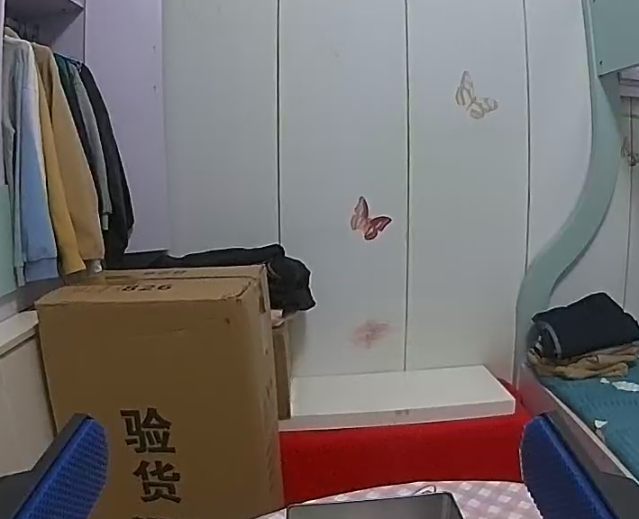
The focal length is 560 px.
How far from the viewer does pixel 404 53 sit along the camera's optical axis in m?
1.670

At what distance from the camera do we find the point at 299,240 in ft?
5.759

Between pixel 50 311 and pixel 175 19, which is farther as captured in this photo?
pixel 175 19

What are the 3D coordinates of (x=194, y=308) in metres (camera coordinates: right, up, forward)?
(-0.231, -0.090, 1.008)

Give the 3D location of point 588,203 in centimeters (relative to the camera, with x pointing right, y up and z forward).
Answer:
(90.6, 19.2, 171.8)

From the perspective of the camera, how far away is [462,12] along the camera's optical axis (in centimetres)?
164.9

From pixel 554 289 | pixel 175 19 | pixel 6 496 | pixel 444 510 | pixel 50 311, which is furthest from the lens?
pixel 554 289

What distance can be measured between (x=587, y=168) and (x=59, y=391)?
170.2cm

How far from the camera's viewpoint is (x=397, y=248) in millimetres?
1765

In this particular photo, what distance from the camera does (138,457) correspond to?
1.069 m

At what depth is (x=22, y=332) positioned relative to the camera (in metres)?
1.006

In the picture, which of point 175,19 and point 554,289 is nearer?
point 175,19

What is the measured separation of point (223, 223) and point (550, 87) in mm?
1164

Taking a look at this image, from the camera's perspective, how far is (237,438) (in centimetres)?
106.3

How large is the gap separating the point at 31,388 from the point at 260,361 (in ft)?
1.592

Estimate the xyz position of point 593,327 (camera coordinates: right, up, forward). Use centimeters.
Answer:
(83.4, -20.5, 154.6)

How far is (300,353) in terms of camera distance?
5.942ft

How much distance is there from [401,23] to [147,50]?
2.629 feet

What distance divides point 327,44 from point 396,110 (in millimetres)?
300

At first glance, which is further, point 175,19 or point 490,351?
point 490,351

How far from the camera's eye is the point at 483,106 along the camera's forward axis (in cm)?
169.6

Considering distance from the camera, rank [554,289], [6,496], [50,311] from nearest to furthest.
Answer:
[6,496] < [50,311] < [554,289]

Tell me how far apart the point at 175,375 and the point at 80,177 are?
1.886 feet
